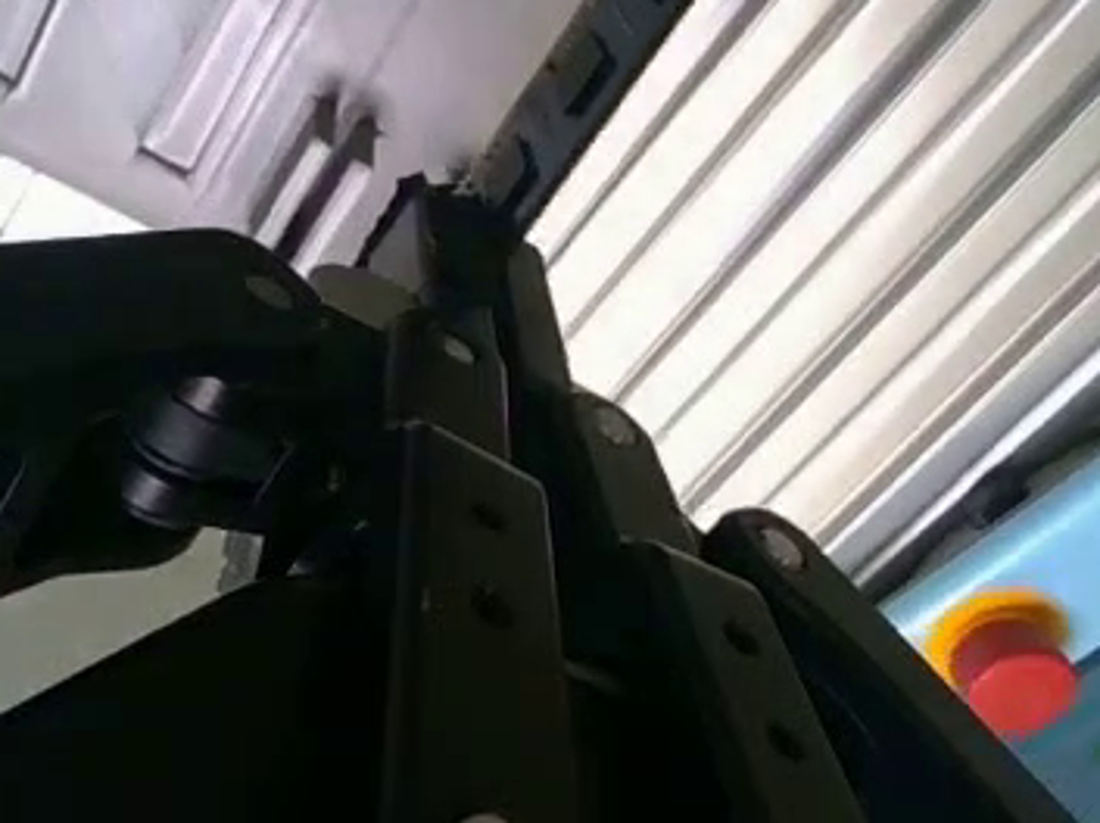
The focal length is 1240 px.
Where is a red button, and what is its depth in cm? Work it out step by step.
Position in the image: (1014, 671)
Opposite edges: (979, 624), (1047, 725)
Apparent size = √((1047 - 979)² + (725 - 624)²) = 122 px
True size ≈ 3.0 cm
Distance from the camera = focal length × true size / apparent size = 1240 × 3.0 / 122 = 30.5 cm
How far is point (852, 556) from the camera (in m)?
0.352
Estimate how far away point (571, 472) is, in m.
0.116
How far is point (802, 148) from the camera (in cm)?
29.3
